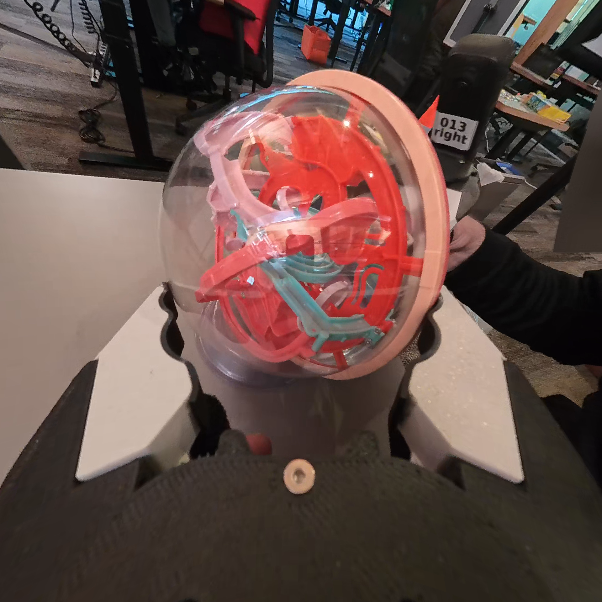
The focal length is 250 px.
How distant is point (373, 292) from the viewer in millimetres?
107

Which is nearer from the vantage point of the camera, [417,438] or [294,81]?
[417,438]

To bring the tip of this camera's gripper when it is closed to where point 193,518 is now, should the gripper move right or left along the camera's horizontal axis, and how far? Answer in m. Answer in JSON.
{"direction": "left", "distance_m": 0.019}

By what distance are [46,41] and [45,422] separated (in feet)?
10.265

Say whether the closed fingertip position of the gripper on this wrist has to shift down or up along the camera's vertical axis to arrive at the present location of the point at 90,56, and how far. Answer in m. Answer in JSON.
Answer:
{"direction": "up", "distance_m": 1.621}

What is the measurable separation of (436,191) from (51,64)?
108.92 inches

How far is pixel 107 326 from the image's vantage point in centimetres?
19.8

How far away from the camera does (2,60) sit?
1.535m

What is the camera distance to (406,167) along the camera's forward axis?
0.333ft

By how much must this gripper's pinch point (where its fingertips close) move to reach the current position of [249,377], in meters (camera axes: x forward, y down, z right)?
(0.052, 0.077, -0.042)

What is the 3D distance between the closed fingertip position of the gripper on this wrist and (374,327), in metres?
0.058

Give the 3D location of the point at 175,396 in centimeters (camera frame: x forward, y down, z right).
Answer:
(6.8, 2.6, -3.4)

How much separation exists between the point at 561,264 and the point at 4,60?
4.186 metres

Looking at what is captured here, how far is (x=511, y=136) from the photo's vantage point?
1.839m

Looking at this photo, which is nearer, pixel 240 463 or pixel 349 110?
pixel 240 463

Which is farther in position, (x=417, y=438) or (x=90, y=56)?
(x=90, y=56)

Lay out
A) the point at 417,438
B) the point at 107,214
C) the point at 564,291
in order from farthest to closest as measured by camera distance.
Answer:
the point at 564,291 > the point at 107,214 > the point at 417,438

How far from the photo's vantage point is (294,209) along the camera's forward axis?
103mm

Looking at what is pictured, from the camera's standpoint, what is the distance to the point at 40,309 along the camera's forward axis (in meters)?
0.191

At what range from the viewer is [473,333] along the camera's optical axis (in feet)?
0.298

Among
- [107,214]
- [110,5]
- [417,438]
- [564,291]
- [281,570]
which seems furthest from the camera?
[110,5]

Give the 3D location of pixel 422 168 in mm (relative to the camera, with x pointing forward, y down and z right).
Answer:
(97, -51, 47)

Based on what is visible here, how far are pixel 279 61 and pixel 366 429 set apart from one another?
416.6 cm

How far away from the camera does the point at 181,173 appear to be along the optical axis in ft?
0.378

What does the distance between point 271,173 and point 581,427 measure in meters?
0.362

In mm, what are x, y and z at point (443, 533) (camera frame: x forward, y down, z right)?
(42, 39, 24)

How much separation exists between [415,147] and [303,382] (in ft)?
0.591
